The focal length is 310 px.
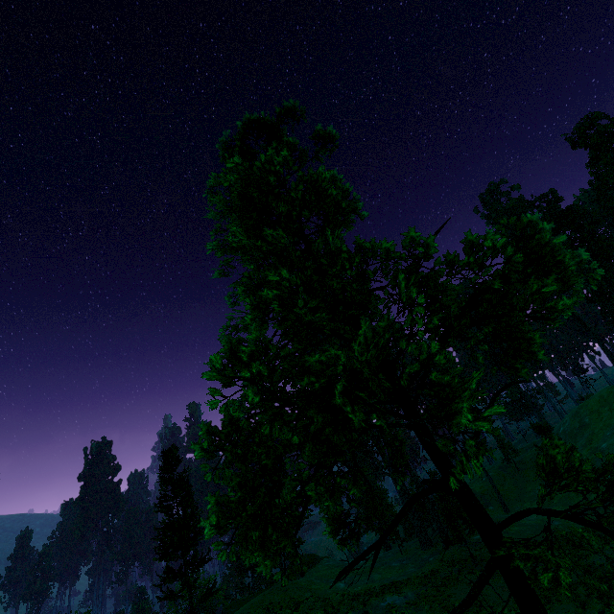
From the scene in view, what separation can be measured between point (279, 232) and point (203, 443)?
13.2ft

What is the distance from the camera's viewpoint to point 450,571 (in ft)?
88.8

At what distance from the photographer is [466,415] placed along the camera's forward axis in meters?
2.50

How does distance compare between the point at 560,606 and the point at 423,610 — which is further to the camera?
the point at 423,610

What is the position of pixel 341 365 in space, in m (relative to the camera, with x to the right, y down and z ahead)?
(0.42, 0.71, 3.76)

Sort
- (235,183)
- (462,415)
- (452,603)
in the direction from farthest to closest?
(452,603) > (235,183) > (462,415)

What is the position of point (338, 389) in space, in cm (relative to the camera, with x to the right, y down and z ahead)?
(37, 99, 367)

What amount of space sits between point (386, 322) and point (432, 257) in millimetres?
1404

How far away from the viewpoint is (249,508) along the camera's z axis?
4500 mm

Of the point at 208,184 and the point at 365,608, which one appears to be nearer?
the point at 208,184

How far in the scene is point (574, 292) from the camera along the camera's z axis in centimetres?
614

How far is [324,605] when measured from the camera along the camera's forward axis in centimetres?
2747

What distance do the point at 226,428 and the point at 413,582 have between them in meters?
34.0

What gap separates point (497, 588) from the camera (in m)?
22.8

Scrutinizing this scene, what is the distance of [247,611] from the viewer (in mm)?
28391

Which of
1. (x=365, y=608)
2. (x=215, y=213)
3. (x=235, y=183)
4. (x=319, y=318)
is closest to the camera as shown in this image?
(x=319, y=318)

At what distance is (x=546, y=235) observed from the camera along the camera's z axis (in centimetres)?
517

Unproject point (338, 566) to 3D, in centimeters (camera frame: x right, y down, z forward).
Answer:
(382, 3183, 3766)

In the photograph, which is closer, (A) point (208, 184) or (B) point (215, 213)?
(B) point (215, 213)

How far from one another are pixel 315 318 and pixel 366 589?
35.5m

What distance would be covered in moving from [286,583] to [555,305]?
22.1 feet

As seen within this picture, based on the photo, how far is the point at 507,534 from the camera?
29344 millimetres

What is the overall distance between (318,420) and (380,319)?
42204 millimetres
